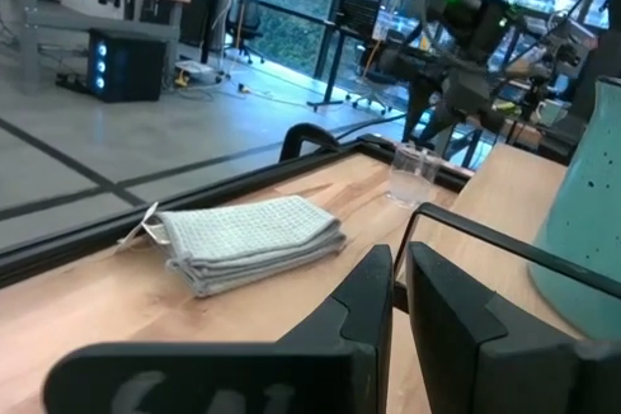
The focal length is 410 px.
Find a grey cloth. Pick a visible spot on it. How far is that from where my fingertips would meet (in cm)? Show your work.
Where the fingertips would meet: pixel (396, 261), depth ≈ 11.0 cm
Grey cloth: pixel (240, 243), depth ≈ 38.9 cm
Forward = object depth − fingertip depth = 38.9 − 11.0 = 27.9 cm
Right of the fingertips ≈ -12.2 cm
Down from the fingertips ≈ 3.2 cm
Distance = √(forward² + right² + down²) = √(27.9² + (-12.2)² + 3.2²) = 30.6 cm
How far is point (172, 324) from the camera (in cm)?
30.6
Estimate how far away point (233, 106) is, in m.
3.892
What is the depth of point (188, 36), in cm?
422.2
